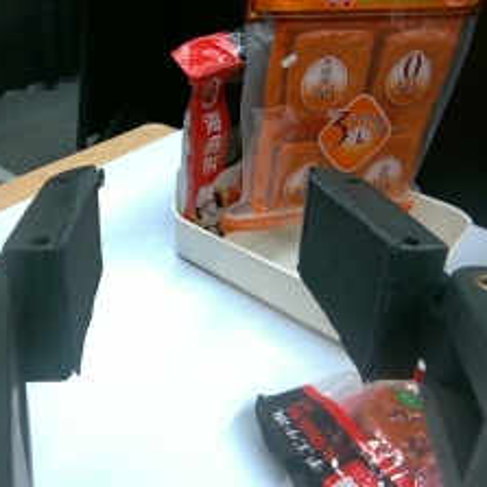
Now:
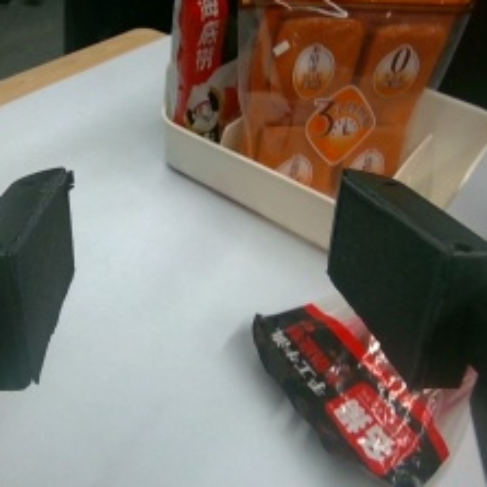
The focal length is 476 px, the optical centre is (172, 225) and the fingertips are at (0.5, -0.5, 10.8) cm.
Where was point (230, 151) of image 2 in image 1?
[233, 244]
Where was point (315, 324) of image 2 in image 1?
[313, 404]
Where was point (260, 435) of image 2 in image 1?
out of view
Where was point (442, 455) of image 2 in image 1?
out of view
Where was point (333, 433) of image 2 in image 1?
out of view
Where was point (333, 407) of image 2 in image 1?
[330, 483]
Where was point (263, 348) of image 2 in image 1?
[265, 427]
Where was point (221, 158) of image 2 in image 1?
[225, 249]
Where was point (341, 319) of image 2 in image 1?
[336, 400]
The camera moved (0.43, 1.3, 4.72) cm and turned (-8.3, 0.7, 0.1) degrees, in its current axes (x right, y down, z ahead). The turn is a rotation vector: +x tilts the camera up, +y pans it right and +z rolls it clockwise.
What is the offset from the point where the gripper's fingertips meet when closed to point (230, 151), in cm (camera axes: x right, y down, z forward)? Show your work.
In image 1: (233, 244)
Lens distortion: small
With the camera's turn undone = (233, 244) rotated by (8.3, -0.7, -0.1) degrees = (227, 175)
Disparity in y = 175 - 151 = 24 px
Pixels from centre = 175 - 225 = -50 px
Depth = (focal length * move down - pixels from centre * move ahead) / disparity = (476 * 1.3 - (-50) * 4.72) / 24 = (618.8 - (-236)) / 24 = 854.8 / 24 = 35.6 cm
Right of the camera = (x - centre x) * depth / focal length = (230 - 172) * 35.6 / 476 = 4.3 cm
Down from the camera = (y - centre y) * depth / focal length = (151 - 225) * 35.6 / 476 = -5.5 cm
Offset = (right, down, depth) - fingertips = (4.3, -5.5, 35.6) - (0.5, -0.5, 10.8) = (3.8, -5.0, 24.8) cm
Between the fingers? no
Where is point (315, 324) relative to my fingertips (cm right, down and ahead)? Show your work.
In image 1: (313, 404)
Lens distortion: small
With the camera's turn undone = (313, 404) rotated by (8.3, -0.7, -0.1) degrees = (301, 328)
Disparity in x = 301 - 315 = -14 px
Pixels from centre = 301 - 172 = 129 px
Depth = (focal length * move right - pixels from centre * move ahead) / disparity = (476 * 0.43 - 129 * 4.72) / (-14) = (204.68 - 608.88) / (-14) = -404.2 / (-14) = 28.9 cm
Right of the camera = (x - centre x) * depth / focal length = (315 - 172) * 28.9 / 476 = 8.7 cm
Down from the camera = (y - centre y) * depth / focal length = (324 - 225) * 28.9 / 476 = 6.0 cm
Offset = (right, down, depth) - fingertips = (8.7, 6.0, 28.9) - (0.5, -0.5, 10.8) = (8.2, 6.5, 18.1) cm
Between the fingers? no
